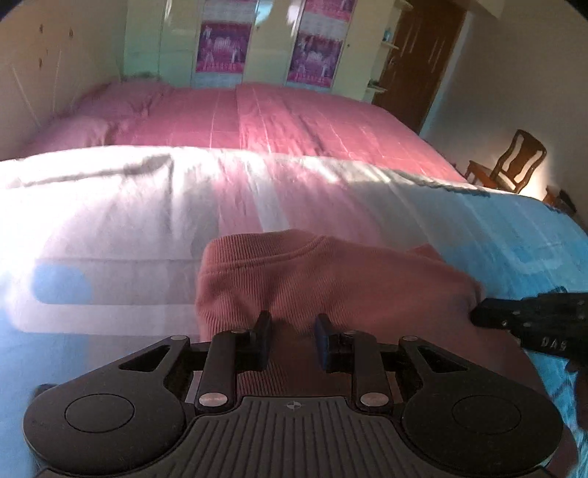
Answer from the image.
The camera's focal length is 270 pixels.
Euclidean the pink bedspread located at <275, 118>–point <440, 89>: 2.92 m
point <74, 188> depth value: 0.22 m
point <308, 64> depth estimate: 1.95 m
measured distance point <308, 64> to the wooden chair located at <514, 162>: 2.20 m
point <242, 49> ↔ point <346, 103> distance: 1.02 m
